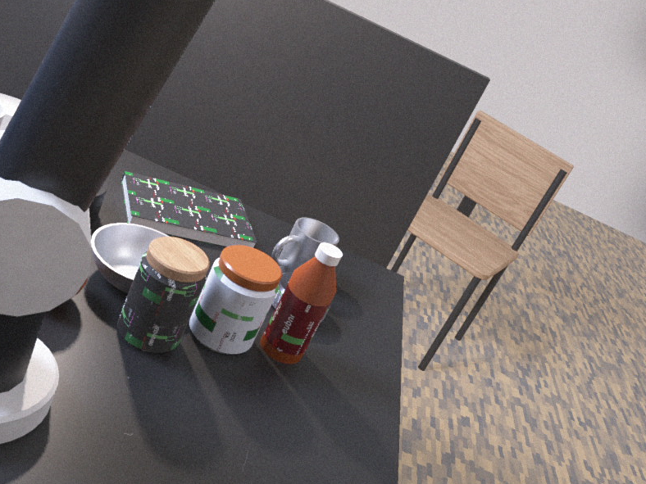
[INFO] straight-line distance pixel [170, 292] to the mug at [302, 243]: 0.33 m.
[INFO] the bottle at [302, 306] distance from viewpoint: 0.90 m.
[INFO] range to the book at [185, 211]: 1.13 m.
